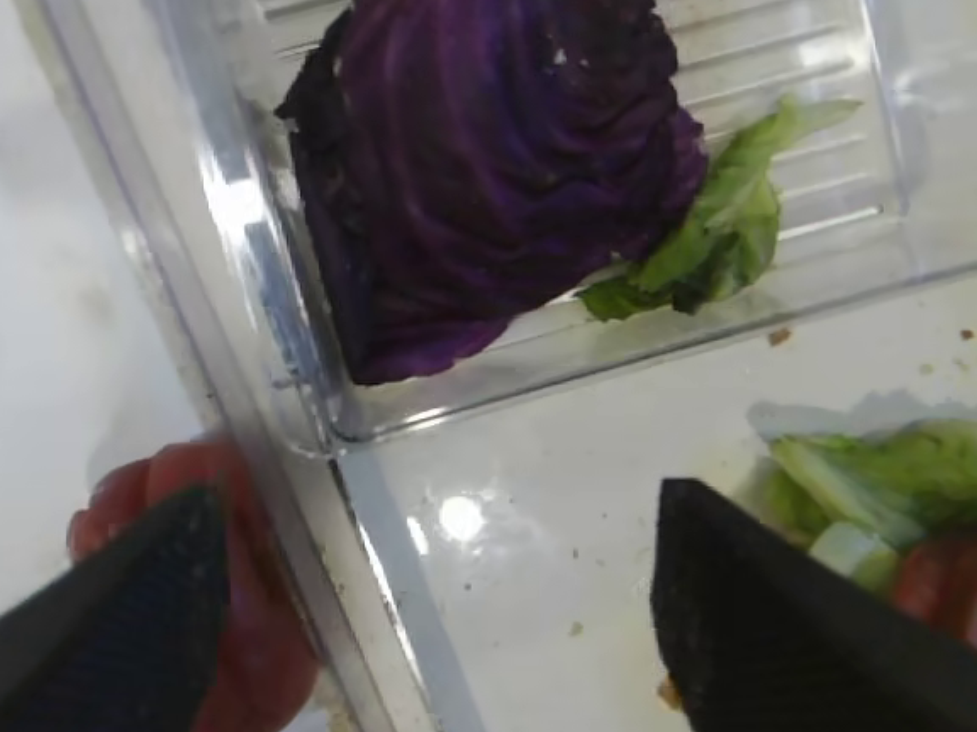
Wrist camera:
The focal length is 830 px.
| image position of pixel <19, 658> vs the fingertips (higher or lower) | lower |
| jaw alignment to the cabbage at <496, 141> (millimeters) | right 14 / up 44 |
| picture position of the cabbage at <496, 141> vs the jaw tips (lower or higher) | higher |
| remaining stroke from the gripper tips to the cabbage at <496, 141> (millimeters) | 101 |
